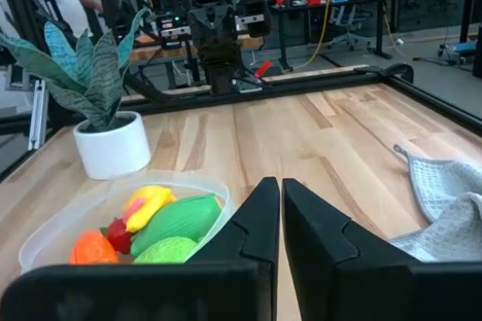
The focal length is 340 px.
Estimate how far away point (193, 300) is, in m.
0.036
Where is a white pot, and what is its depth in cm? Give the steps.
Position in the image: (114, 150)
Edges: (80, 154), (146, 137)
Apparent size = sqrt((146 - 80)**2 + (154 - 137)**2) = 68 px
Physical size ~ 9.5 cm
Distance = focal length * physical size / apparent size = 340 * 9.5 / 68 = 47.5 cm
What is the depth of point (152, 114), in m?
0.736
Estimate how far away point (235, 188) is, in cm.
43.1
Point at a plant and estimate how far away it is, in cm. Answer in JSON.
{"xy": [82, 74], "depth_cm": 44.9}
